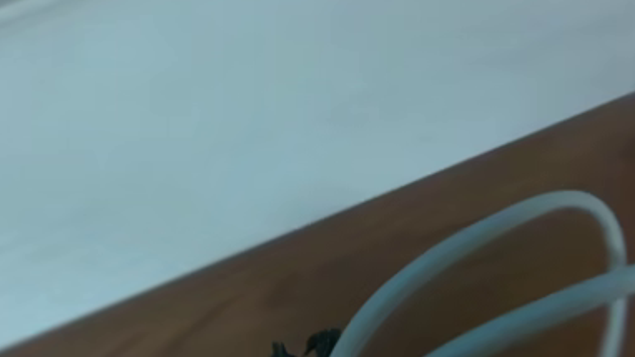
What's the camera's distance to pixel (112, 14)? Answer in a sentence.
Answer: Pixel (112, 14) sits about 48.0 cm away.
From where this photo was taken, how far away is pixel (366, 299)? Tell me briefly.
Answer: Somewhere near 58.8 cm.
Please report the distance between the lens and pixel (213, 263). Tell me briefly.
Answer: About 67.9 cm from the camera.
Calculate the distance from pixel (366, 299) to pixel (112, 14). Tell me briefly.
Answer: Approximately 38.2 cm.
